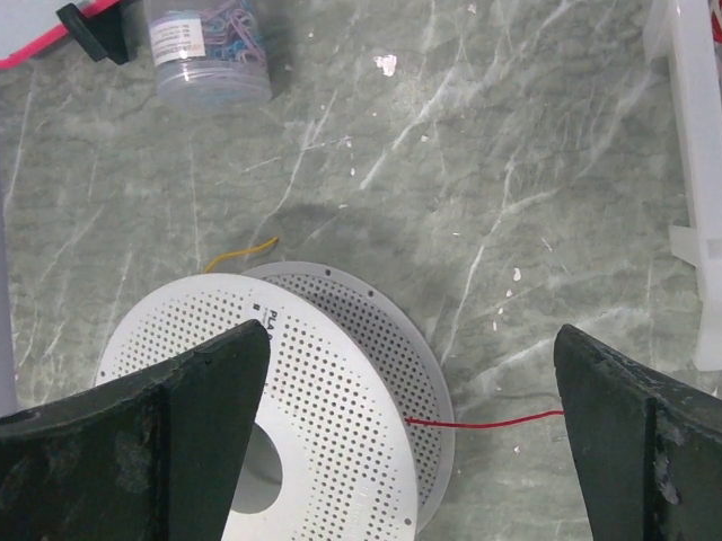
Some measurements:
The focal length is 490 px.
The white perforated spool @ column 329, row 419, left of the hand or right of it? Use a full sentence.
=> Relative to the end effector, the white perforated spool @ column 329, row 419 falls on the left.
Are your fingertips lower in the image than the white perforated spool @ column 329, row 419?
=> No.
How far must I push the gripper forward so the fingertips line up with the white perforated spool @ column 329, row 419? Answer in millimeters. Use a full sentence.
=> The forward distance from the fingertips along the approach axis to the white perforated spool @ column 329, row 419 is 9 mm.
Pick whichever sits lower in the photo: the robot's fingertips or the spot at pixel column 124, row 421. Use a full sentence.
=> In the photo, the spot at pixel column 124, row 421 appears lower than the robot's fingertips.
